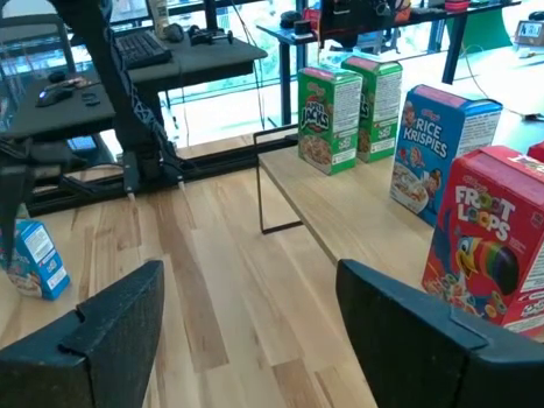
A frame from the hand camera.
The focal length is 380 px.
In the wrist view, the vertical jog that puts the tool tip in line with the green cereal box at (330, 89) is 3.4 centimetres up.
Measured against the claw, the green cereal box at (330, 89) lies right.
